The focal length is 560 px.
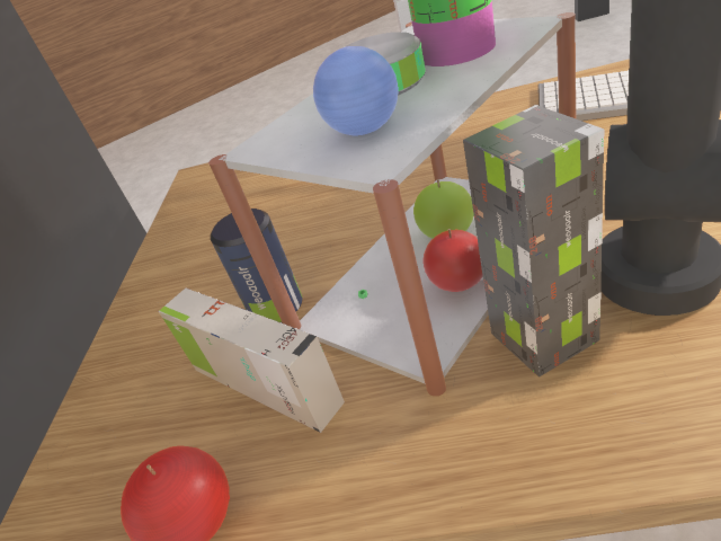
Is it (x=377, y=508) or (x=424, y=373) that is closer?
(x=377, y=508)

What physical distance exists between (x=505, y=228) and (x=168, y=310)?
0.33 metres

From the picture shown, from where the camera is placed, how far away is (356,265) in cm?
67.2

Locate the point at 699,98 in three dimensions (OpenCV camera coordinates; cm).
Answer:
(23.7, -12.0, 39.0)

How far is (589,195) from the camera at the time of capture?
1.331 ft

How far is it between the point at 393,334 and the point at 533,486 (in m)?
0.20

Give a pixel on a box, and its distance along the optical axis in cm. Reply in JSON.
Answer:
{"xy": [256, 356], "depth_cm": 47.6}

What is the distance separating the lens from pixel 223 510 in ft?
1.42

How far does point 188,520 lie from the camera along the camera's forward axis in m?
0.41

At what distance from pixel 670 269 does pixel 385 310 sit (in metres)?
0.27

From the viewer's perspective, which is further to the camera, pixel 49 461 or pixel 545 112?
pixel 49 461

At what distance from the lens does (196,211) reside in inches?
35.62

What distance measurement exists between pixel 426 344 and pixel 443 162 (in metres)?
0.37

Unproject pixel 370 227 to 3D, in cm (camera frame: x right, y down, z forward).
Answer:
(1.3, -5.8, 74.3)

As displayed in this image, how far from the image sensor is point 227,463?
502mm

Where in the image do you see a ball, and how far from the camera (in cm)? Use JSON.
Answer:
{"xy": [355, 90], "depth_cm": 40.6}

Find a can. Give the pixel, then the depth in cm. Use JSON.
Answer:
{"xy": [246, 267], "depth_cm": 58.0}

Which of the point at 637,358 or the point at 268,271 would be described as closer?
the point at 637,358

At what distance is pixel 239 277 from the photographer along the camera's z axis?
0.59 m

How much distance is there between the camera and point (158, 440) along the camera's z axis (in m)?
0.55
